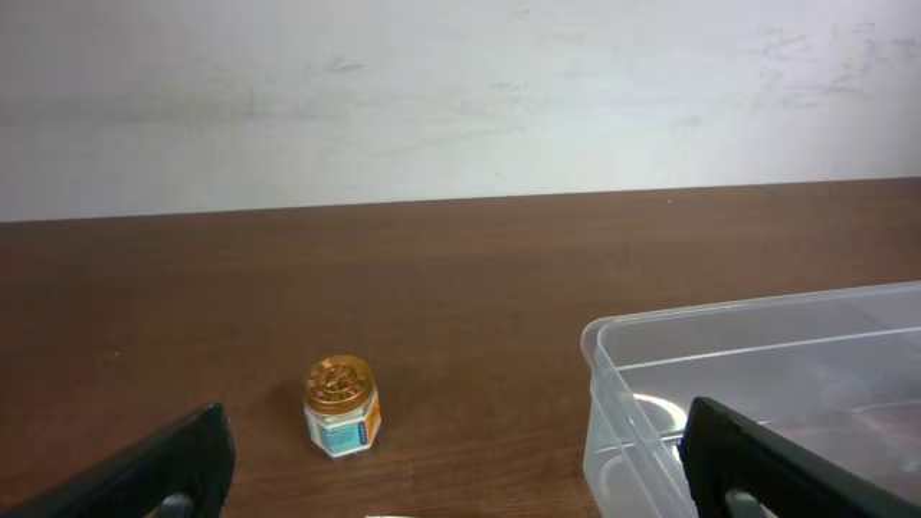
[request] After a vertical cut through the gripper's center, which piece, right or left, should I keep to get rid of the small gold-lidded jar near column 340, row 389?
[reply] Right
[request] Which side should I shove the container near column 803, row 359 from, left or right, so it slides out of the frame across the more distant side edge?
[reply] Right
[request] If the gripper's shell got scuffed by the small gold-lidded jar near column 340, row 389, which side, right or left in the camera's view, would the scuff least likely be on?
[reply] Right
